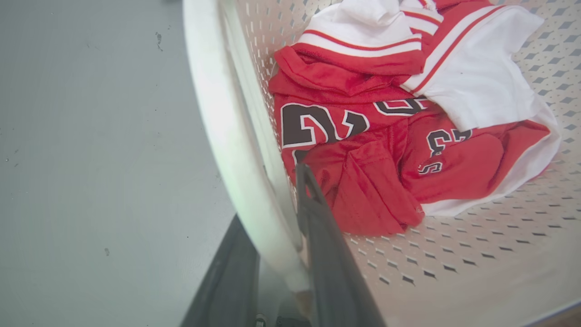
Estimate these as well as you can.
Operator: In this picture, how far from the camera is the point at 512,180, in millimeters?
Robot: 192 millimeters
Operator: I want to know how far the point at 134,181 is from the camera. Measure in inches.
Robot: 11.0 inches
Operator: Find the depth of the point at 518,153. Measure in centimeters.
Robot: 19.3 centimeters
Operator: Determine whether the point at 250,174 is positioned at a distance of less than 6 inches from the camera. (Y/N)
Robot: Y
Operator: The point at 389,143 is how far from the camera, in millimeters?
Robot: 215 millimeters
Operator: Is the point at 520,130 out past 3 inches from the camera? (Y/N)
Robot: Y
